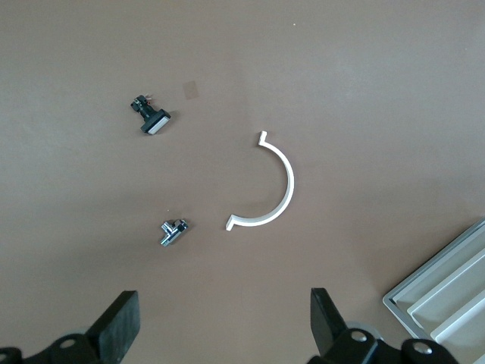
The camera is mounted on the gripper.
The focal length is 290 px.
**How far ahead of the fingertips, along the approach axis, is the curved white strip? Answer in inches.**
15.0 inches

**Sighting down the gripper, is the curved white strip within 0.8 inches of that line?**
nope

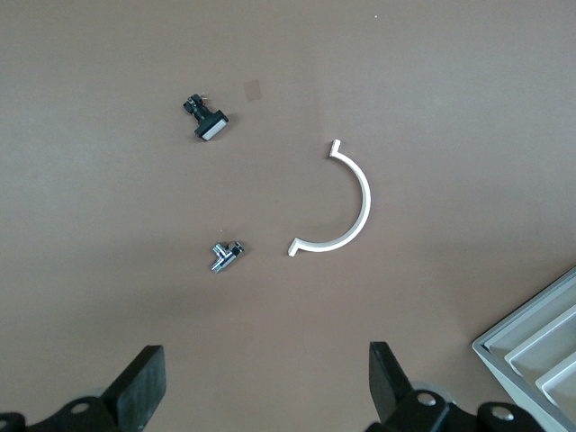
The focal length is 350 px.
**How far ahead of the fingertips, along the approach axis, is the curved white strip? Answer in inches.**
15.6 inches

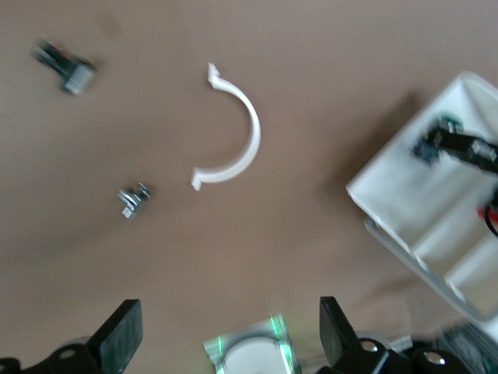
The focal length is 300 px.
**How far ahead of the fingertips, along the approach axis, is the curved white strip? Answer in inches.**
13.8 inches

